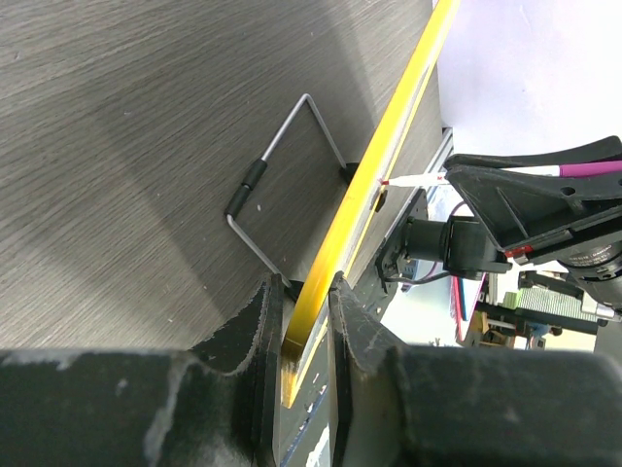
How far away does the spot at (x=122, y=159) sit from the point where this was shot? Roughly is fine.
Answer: 22 cm
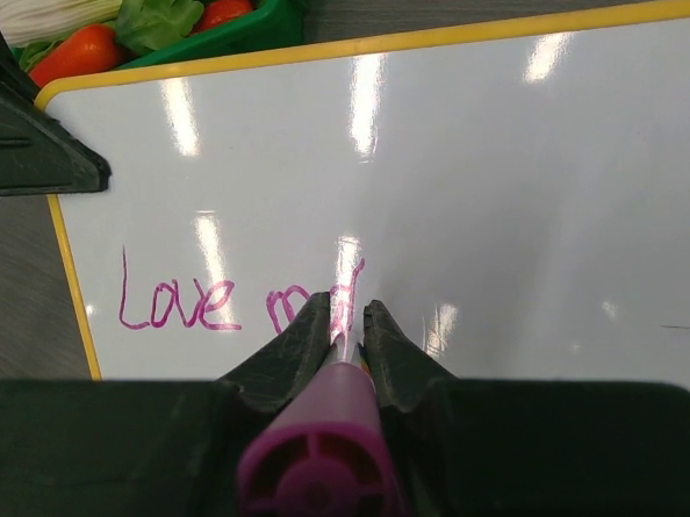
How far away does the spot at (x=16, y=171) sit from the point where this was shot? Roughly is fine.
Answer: 21 cm
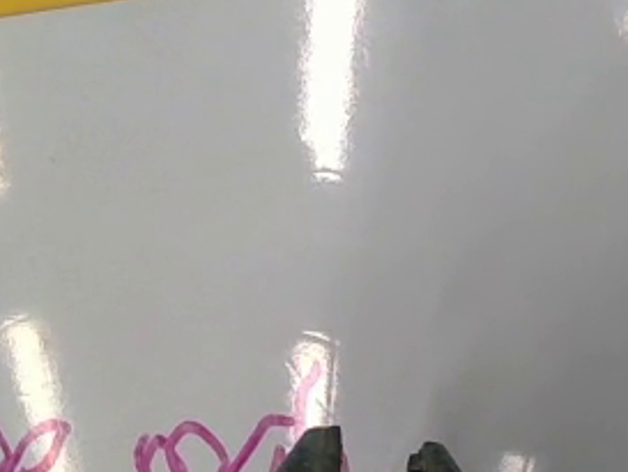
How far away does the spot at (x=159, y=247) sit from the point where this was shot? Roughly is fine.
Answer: 20 cm
